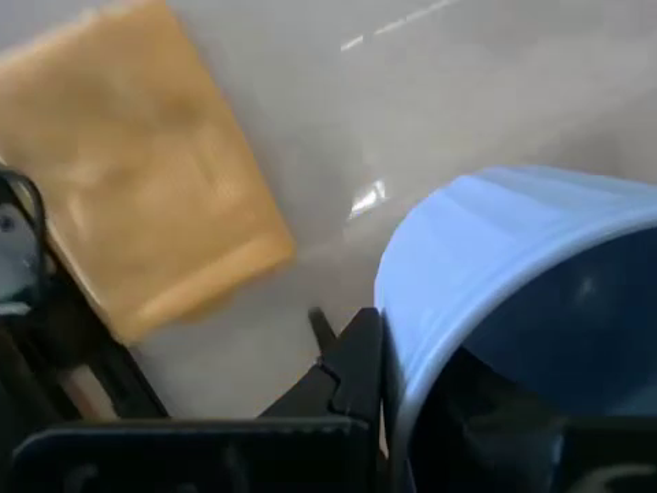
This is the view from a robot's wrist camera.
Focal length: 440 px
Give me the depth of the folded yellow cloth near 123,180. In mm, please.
309
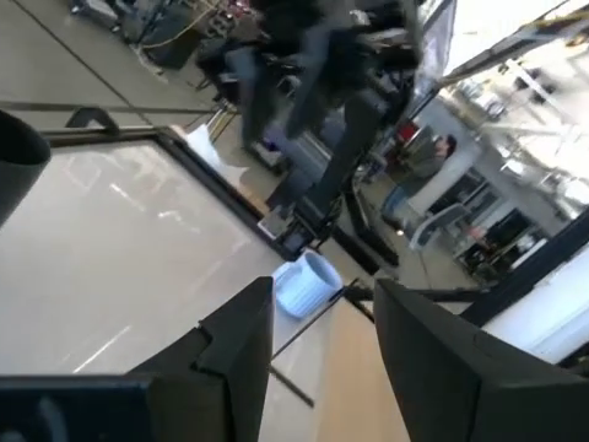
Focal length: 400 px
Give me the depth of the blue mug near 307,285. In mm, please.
635
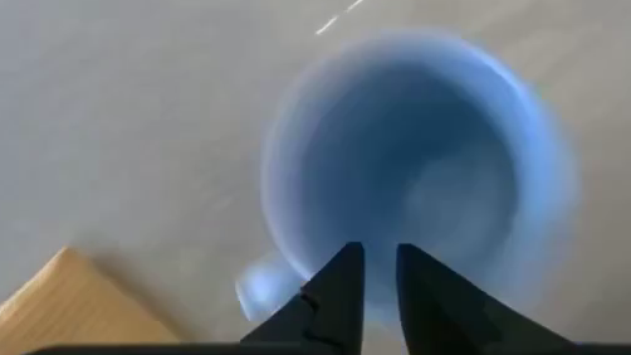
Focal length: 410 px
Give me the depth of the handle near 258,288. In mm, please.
242
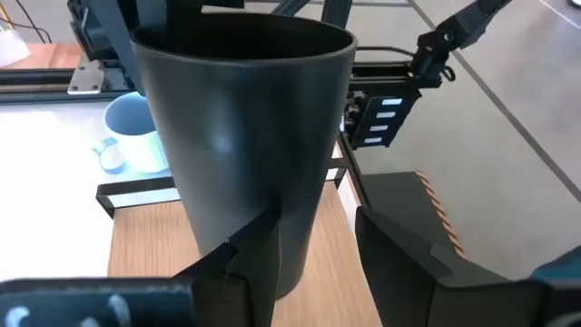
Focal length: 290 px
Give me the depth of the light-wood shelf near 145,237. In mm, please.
245
